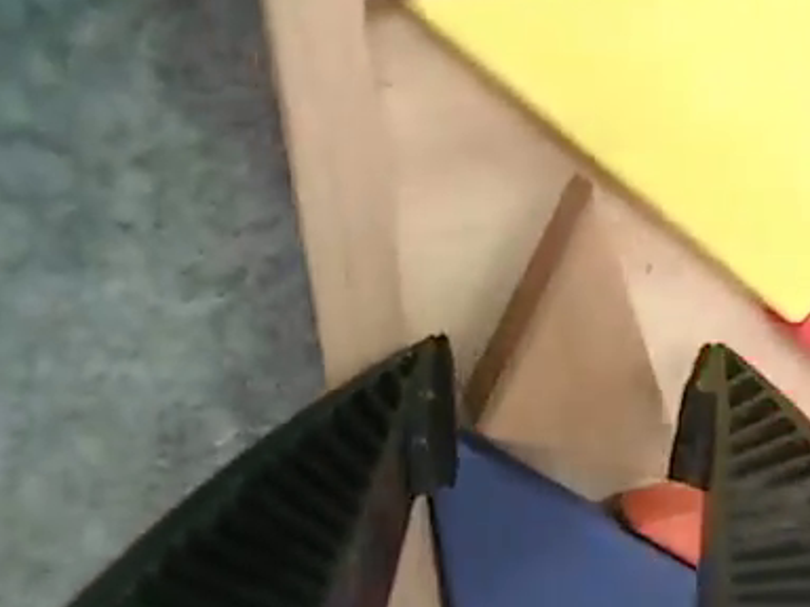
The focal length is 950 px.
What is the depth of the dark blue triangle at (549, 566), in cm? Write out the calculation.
Real size: about 3.4 cm
Edge pixels: (440, 580), (666, 552)
Apparent size = sqrt((666 - 440)^2 + (580 - 552)^2) = 228 px
Depth = focal length * real size / apparent size = 950 * 3.4 / 228 = 14.2 cm
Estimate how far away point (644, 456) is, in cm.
14.1
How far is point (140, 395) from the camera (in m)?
0.123
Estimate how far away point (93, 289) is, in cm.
11.7
